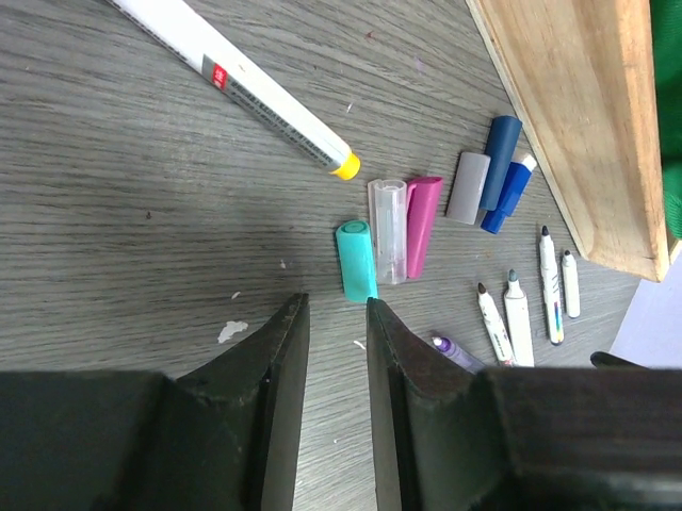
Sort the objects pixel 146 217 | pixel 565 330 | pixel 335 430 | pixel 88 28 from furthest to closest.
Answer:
pixel 565 330 → pixel 335 430 → pixel 146 217 → pixel 88 28

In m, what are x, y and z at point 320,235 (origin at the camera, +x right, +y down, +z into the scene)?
(-0.007, -0.008, 0.147)

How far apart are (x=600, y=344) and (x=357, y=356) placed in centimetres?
40.1

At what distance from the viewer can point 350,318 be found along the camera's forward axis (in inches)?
6.80

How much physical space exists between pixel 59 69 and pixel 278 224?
68 millimetres

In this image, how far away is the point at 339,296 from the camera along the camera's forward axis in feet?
0.538

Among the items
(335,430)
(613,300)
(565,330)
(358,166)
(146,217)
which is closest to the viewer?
(146,217)

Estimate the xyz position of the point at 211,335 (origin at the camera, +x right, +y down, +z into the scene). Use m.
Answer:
(-0.041, 0.025, 0.132)

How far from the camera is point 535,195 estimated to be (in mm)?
240

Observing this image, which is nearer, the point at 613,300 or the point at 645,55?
the point at 645,55

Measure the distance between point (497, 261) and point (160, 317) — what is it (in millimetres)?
184

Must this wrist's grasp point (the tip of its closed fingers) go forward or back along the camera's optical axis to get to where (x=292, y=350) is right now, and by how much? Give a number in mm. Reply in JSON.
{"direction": "back", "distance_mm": 50}

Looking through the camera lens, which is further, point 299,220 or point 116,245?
point 299,220

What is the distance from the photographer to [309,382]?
170 millimetres

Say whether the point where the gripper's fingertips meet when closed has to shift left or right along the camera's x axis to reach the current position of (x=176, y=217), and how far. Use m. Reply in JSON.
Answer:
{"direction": "left", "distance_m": 0.042}

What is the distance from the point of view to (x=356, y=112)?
0.454ft

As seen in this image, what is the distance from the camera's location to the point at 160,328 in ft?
0.395

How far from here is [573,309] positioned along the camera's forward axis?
12.99 inches

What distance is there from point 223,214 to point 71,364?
56 mm

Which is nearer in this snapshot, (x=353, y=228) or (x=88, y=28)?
(x=88, y=28)

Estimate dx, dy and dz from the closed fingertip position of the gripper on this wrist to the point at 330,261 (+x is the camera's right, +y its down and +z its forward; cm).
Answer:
(-0.2, -1.5, 0.5)

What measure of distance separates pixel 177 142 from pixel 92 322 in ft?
0.170

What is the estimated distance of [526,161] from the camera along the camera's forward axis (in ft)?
0.651

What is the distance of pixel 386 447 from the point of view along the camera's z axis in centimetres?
8.3

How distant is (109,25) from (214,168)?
0.039 meters

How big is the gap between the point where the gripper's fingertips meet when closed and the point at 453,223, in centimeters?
7.9

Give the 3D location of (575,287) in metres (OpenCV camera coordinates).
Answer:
(0.178, 0.023, 0.315)
